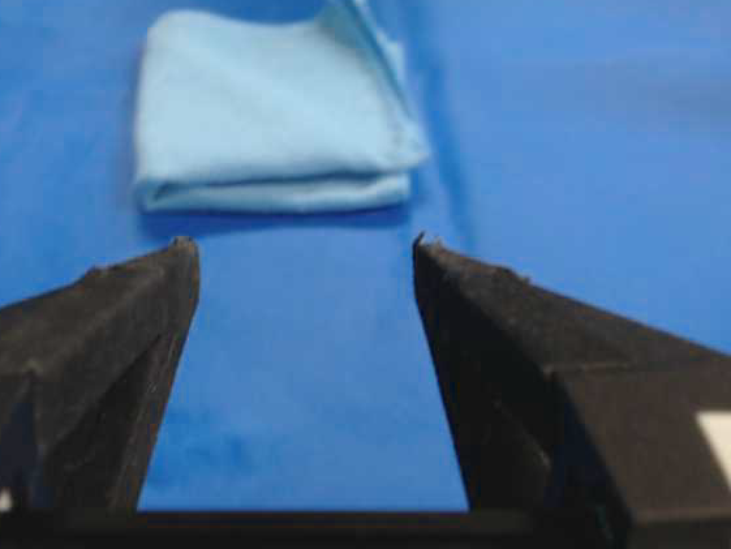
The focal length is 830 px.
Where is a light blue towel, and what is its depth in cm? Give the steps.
Location: (286, 118)
Edge pixels: (135, 126), (402, 88)
Apparent size = sqrt((402 - 135)^2 + (126 - 88)^2) = 270 px
True size ≈ 14.5 cm
Distance from the camera = focal length * true size / apparent size = 830 * 14.5 / 270 = 44.6 cm
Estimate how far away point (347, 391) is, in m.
0.345
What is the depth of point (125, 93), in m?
0.483
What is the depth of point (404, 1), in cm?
53.7
